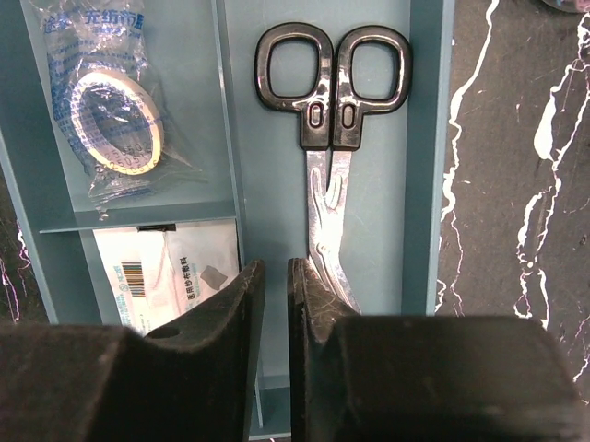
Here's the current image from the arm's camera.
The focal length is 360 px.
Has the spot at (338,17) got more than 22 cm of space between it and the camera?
no

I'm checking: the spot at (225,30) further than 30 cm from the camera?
no

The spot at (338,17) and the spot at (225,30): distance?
4.4 cm

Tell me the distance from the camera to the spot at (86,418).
2.8 cm

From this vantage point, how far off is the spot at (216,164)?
15.4 cm

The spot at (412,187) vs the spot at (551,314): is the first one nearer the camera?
yes

